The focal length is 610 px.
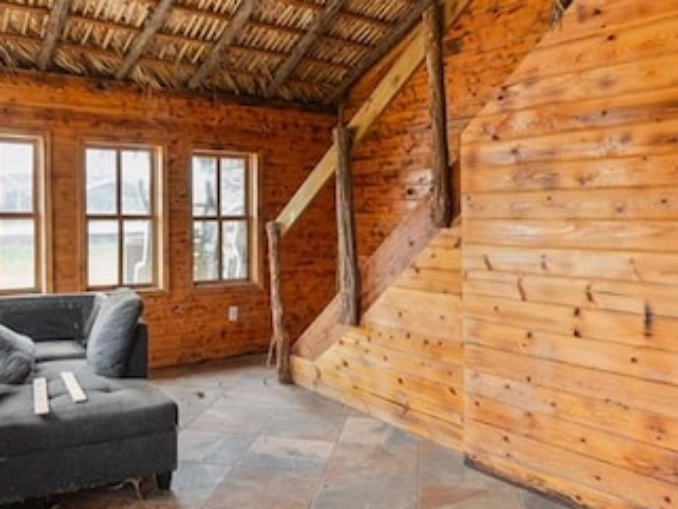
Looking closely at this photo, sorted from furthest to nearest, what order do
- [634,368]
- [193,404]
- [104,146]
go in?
[104,146] → [193,404] → [634,368]

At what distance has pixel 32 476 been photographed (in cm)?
278

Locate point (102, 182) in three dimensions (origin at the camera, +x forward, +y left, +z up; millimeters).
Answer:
(5610, 2246, 689)

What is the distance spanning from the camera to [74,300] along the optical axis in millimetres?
4785

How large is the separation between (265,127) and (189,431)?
353 cm

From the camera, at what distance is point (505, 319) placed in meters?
3.31

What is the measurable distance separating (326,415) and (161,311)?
2246 millimetres

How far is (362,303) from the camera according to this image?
4.56 m

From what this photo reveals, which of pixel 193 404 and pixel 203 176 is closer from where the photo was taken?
pixel 193 404

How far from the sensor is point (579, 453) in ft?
9.92

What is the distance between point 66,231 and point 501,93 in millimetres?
3920

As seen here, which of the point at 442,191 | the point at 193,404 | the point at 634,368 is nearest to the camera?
the point at 634,368

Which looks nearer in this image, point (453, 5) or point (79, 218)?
point (453, 5)

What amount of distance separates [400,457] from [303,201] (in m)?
2.37

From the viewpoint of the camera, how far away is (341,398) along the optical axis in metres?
4.79

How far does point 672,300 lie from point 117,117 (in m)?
4.73

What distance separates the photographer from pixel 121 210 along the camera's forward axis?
5741 millimetres

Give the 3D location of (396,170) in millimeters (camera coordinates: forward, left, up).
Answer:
(6628, -608, 938)

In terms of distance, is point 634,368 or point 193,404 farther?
point 193,404

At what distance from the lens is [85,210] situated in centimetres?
541

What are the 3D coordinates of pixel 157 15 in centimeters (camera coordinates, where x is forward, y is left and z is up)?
(494, 154, 202)

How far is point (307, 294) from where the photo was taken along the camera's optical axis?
6940 millimetres

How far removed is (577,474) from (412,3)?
455 centimetres
